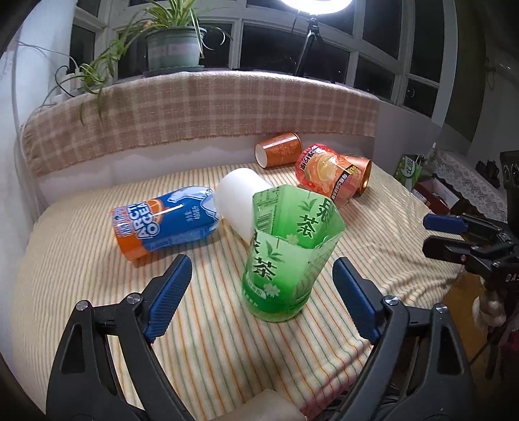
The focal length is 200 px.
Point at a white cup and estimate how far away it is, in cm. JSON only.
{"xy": [242, 199], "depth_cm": 22.1}
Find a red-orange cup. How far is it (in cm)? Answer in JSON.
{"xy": [329, 173], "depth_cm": 29.3}
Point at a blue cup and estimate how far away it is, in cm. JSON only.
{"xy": [165, 223], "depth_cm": 19.6}
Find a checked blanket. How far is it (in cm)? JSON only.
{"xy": [195, 110], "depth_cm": 32.7}
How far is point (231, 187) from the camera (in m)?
0.234
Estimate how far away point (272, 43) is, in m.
0.883
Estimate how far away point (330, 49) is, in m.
1.012
